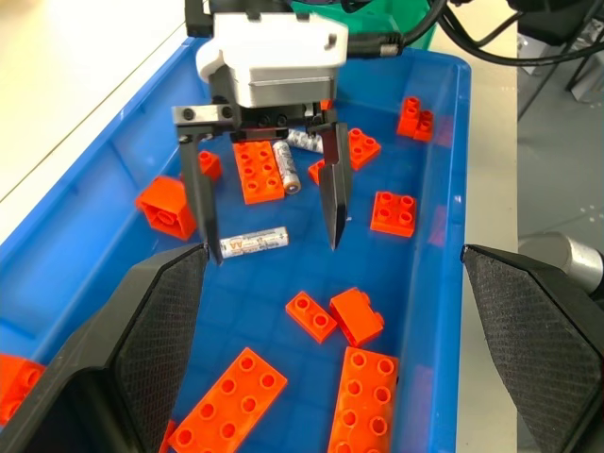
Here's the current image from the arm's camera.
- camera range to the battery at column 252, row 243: 9.9 in
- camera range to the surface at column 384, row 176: 11.7 in
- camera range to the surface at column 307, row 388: 8.2 in
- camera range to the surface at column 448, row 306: 6.8 in
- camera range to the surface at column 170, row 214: 9.7 in
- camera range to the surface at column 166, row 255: 3.4 in
